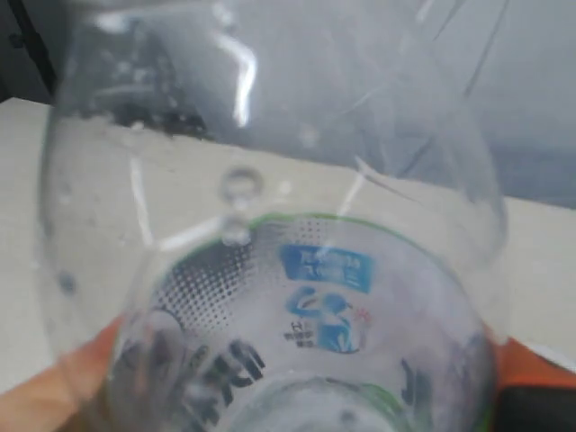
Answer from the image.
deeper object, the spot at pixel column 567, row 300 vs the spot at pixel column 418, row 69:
spot at pixel column 418, row 69
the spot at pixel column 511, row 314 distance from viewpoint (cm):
29
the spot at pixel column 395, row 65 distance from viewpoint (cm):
38
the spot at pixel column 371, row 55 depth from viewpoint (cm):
38
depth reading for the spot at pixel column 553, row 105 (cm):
37
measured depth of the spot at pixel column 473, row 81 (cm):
39
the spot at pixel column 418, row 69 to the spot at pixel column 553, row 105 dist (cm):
11
